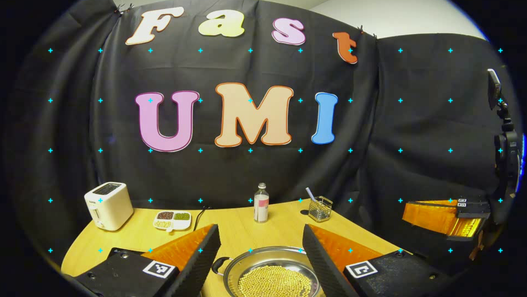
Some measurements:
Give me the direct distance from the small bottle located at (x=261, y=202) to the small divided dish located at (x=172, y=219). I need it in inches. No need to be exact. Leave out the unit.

14

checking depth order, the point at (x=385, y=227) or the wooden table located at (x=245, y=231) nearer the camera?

wooden table located at (x=245, y=231)

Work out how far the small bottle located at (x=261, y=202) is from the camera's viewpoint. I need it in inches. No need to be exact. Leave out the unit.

25

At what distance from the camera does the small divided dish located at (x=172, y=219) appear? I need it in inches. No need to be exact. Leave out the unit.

22

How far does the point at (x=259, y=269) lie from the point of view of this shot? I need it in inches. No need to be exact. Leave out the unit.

14

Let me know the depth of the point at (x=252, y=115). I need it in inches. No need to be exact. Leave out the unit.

28

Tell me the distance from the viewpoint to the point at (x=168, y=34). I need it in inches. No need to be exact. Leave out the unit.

23

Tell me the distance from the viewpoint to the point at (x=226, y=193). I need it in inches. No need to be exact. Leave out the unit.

30

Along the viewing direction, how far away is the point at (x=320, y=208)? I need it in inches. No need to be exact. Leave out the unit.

26

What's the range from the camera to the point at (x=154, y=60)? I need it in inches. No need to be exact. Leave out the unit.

24

